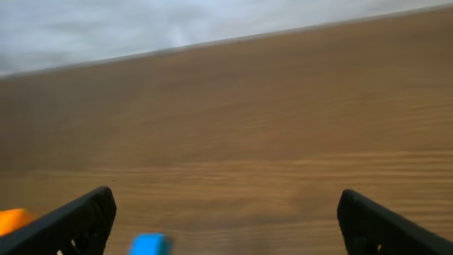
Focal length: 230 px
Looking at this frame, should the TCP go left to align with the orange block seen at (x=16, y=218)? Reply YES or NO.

YES.

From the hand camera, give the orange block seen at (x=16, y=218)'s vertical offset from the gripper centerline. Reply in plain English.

6.8 inches down.

